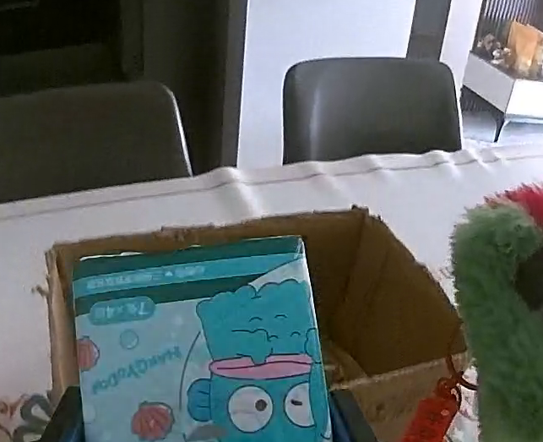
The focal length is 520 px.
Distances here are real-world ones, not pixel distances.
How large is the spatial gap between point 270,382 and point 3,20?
2290 mm

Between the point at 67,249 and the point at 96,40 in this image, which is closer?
the point at 67,249

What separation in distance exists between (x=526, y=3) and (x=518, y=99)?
0.717m

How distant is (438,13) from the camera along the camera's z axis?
296.2 centimetres

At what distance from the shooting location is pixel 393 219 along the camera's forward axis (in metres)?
0.650

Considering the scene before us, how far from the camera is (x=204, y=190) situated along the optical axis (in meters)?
0.653

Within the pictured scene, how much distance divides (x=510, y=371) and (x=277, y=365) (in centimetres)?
6.2

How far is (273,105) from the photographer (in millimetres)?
1628

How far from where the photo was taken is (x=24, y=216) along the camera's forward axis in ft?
1.882

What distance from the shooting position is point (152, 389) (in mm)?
97

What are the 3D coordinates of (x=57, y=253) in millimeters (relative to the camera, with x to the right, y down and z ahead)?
(-135, 20, 309)

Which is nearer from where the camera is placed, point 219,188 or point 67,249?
point 67,249

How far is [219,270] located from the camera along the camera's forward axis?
10.7cm

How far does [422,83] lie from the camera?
87.5 centimetres

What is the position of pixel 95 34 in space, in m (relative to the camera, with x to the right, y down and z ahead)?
(-0.681, -0.763, 1.905)

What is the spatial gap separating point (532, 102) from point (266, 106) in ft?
5.876

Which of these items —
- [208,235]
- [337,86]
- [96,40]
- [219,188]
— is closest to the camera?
[208,235]

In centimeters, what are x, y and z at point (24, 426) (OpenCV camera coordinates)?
(-19.6, 16.3, 35.7)

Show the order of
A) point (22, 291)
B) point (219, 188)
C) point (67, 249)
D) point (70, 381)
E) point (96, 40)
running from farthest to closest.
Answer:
point (96, 40) → point (219, 188) → point (22, 291) → point (67, 249) → point (70, 381)

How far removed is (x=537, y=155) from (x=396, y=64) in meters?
0.317

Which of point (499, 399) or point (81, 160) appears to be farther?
point (81, 160)

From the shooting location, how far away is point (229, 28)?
1.423 meters

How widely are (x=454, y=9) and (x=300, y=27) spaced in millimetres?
1828
